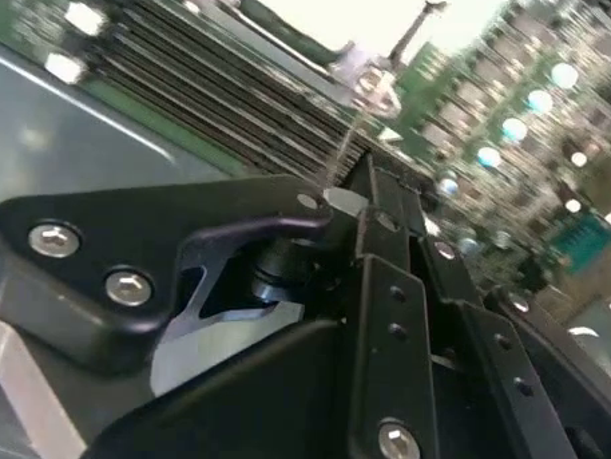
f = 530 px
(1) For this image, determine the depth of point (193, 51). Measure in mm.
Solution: 201 millimeters
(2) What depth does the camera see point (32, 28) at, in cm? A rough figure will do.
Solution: 20 centimeters
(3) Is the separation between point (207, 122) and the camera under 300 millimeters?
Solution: yes
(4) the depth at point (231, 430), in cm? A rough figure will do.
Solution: 7 centimeters
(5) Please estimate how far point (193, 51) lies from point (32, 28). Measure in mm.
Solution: 61 millimeters
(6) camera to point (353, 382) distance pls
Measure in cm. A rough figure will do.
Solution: 7 centimeters
